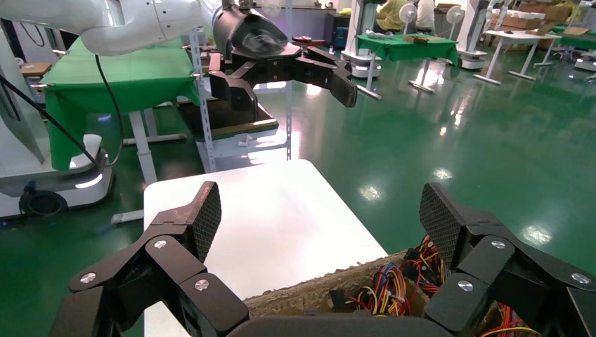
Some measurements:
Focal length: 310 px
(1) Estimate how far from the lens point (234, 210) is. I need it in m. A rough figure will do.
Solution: 0.9
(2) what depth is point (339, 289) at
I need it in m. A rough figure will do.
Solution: 0.4
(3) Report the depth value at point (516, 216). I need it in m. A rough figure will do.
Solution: 1.8
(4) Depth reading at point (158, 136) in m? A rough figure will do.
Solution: 2.4
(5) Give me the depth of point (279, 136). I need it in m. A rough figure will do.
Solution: 2.0
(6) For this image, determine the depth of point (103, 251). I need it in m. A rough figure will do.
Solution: 1.5
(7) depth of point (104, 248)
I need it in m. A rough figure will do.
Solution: 1.5
